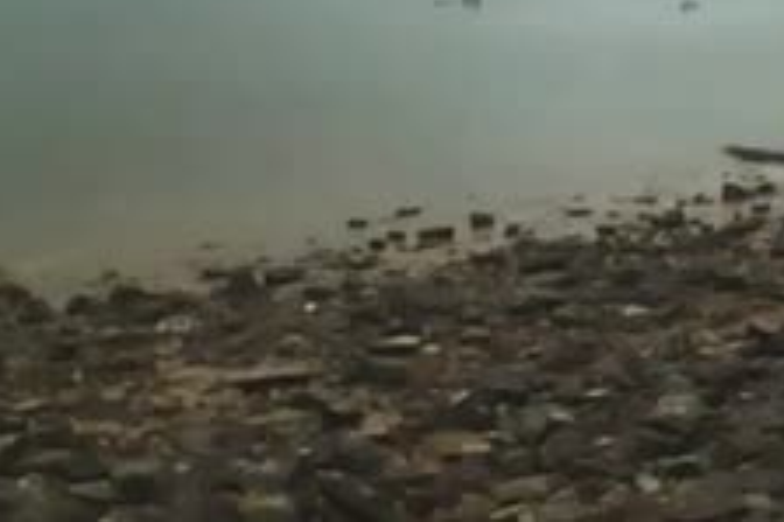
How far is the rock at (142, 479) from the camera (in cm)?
978.9
